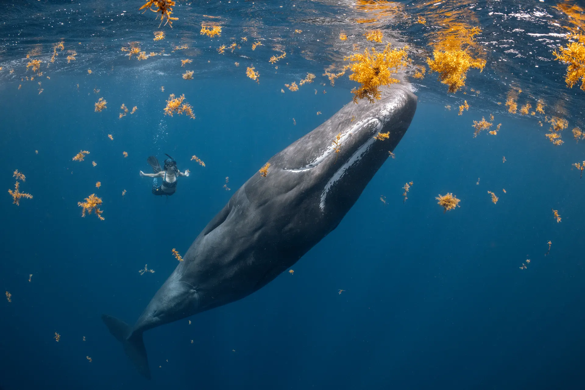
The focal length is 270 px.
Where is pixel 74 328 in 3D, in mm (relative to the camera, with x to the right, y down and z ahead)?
(-18556, 11401, 23094)

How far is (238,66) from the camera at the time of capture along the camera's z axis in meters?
27.1

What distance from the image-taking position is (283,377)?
69.3 feet

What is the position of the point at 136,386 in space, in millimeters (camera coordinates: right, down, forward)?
(-11233, 13782, 19453)

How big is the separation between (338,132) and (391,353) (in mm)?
32312

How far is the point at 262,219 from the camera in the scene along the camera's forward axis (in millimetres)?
4453

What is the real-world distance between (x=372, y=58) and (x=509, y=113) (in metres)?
31.3

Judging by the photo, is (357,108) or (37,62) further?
(37,62)

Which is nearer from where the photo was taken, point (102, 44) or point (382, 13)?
point (382, 13)

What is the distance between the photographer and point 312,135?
4746mm

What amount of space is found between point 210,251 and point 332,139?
125 inches

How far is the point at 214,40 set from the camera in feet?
56.4

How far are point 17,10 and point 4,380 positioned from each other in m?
22.6

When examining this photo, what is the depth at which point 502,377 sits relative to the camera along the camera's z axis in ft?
103

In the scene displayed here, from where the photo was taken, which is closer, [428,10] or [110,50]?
[428,10]

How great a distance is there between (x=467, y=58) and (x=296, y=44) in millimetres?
9224

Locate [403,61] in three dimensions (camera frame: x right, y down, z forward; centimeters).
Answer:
(546, -656, 1332)

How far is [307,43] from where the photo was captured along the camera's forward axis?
1555cm

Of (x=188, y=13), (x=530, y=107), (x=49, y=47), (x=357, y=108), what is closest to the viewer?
(x=357, y=108)

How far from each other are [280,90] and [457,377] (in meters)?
47.9

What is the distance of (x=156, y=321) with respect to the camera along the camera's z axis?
679 centimetres

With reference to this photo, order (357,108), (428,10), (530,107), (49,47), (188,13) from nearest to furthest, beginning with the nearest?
(357,108) < (428,10) < (188,13) < (49,47) < (530,107)

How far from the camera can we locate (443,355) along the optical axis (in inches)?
1260
